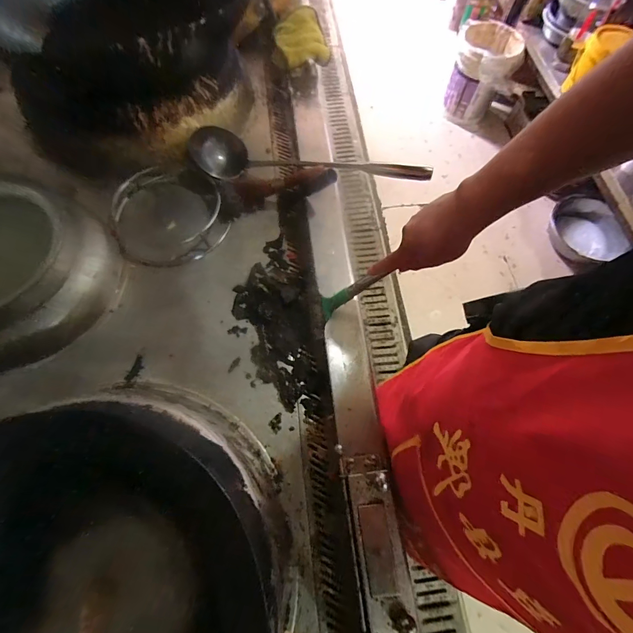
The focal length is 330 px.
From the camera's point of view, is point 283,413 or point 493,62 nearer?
point 283,413

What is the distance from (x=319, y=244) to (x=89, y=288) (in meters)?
0.429

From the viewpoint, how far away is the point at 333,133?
5.628ft

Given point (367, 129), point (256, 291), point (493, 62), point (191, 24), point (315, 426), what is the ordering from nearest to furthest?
point (315, 426) < point (256, 291) < point (191, 24) < point (493, 62) < point (367, 129)

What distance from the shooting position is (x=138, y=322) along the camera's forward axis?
0.625m

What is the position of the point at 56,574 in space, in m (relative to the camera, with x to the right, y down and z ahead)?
(-0.265, 0.263, 0.335)

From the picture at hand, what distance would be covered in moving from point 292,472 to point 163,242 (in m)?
0.518

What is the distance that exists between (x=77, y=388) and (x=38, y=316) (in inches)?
5.47

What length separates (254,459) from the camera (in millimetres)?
518

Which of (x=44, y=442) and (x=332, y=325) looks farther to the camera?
(x=332, y=325)

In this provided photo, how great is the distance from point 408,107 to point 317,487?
6.081 feet

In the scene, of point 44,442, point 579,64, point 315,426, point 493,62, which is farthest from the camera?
point 493,62

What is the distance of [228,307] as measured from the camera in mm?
641

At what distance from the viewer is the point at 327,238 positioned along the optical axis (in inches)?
25.29

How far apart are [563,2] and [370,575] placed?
1.953m

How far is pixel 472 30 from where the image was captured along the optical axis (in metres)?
1.448

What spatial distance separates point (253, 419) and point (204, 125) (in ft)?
2.091

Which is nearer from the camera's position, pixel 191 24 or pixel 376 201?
pixel 191 24

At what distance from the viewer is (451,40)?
1798 millimetres

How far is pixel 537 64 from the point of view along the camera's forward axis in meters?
1.379

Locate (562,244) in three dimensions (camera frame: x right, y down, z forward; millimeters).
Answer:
(1042, -307, 1393)

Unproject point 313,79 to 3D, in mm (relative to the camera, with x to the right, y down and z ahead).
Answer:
(-6, -553, 767)

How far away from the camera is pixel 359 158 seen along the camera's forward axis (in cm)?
164.7
